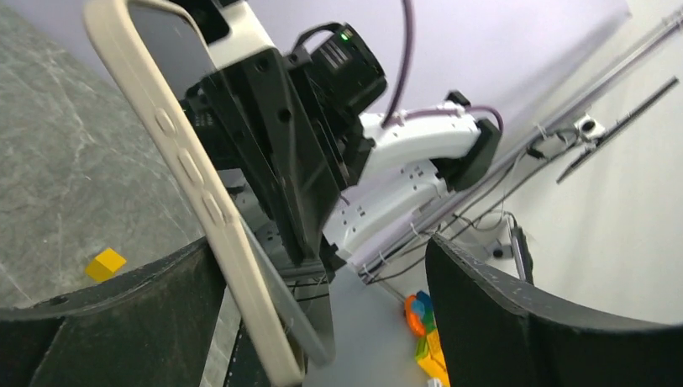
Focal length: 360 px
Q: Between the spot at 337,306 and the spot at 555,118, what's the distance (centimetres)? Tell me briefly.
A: The distance separating the spot at 337,306 and the spot at 555,118 is roughly 61.5 centimetres.
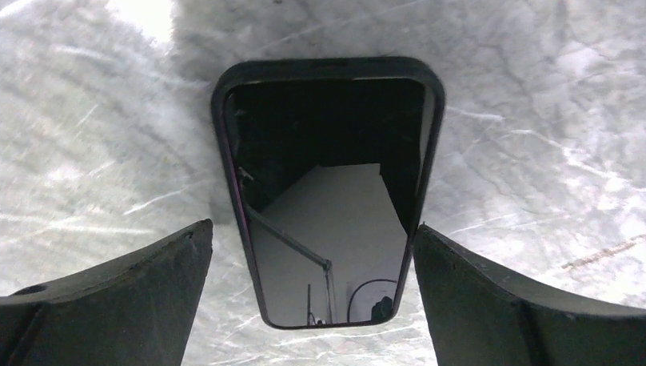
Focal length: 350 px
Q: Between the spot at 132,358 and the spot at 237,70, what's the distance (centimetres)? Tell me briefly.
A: The distance separating the spot at 132,358 and the spot at 237,70 is roughly 8.7 centimetres.
